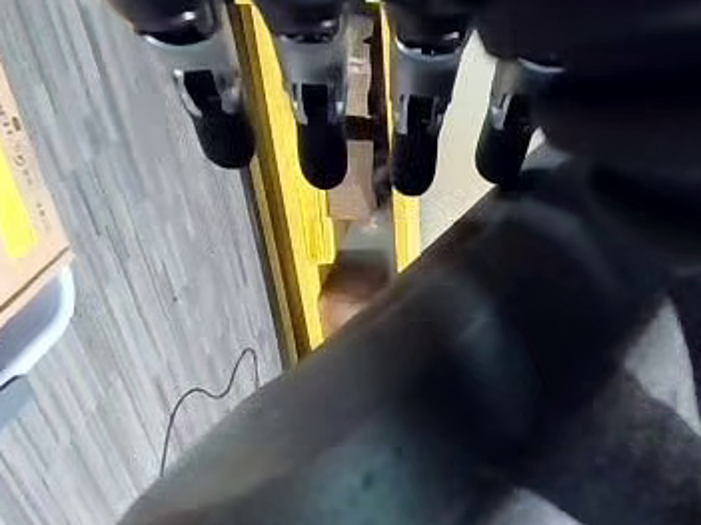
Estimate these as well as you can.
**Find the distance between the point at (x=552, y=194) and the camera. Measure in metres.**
~0.134 m.

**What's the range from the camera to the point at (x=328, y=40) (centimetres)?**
~14.6 cm.

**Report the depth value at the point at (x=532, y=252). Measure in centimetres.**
~12.3 cm.

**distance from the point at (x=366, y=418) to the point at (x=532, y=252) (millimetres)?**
~47 mm.

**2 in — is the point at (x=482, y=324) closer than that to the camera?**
No.

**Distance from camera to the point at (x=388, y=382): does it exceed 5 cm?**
Yes.

